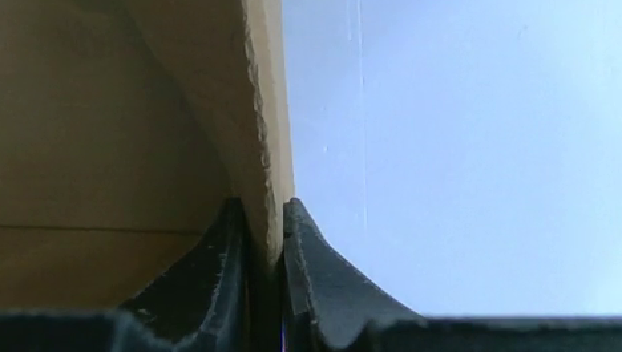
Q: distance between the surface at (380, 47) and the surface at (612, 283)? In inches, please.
12.3 in
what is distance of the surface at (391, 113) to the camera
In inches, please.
23.0 in
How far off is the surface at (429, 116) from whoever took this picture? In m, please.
0.578 m
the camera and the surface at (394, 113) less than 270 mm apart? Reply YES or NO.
NO
